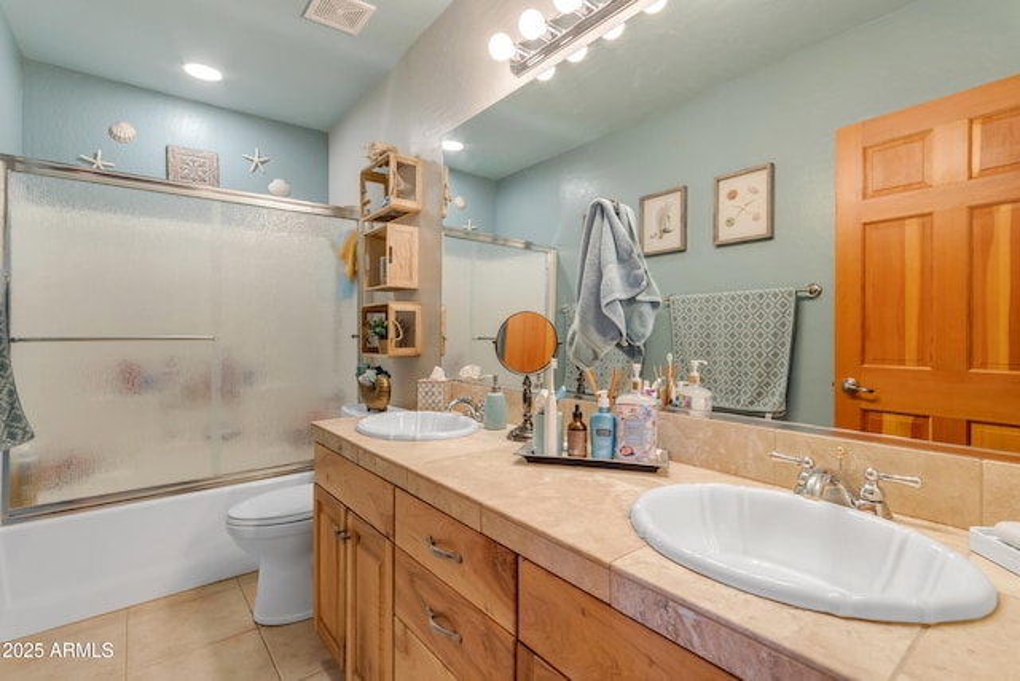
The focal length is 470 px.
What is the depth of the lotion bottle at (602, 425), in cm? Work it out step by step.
Edges: (603, 391), (603, 460)
Actual span ≈ 16.3 cm
Span in the image = 460 − 391 = 69 px
Depth = focal length × actual span / span in the image = 470 × 16.3 / 69 = 111.0 cm
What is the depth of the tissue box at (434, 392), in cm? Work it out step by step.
Edges: (416, 392), (451, 392)
Actual span ≈ 13.8 cm
Span in the image = 451 − 416 = 35 px
Depth = focal length × actual span / span in the image = 470 × 13.8 / 35 = 185.3 cm
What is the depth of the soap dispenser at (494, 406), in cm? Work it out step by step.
Edges: (495, 375), (495, 430)
Actual span ≈ 18.2 cm
Span in the image = 430 − 375 = 55 px
Depth = focal length × actual span / span in the image = 470 × 18.2 / 55 = 155.5 cm
